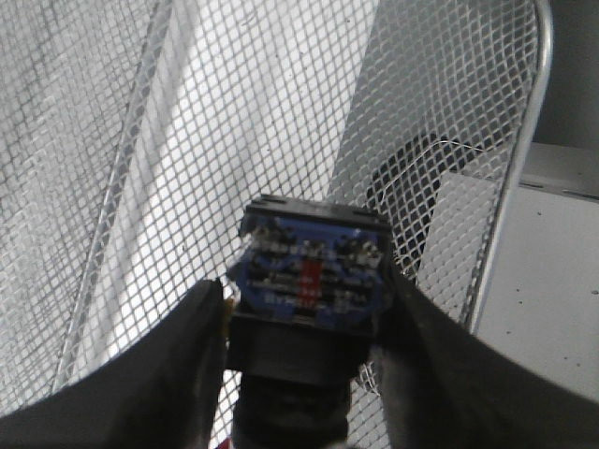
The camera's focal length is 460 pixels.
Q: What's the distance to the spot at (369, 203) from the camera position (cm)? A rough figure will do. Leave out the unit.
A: 23
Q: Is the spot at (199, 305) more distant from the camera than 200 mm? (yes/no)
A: No.
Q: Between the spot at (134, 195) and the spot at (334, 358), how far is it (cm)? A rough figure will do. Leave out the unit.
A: 15
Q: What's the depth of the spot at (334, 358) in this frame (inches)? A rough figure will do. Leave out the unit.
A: 4
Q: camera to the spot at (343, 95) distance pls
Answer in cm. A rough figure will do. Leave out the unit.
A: 23
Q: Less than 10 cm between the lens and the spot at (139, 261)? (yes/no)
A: No.
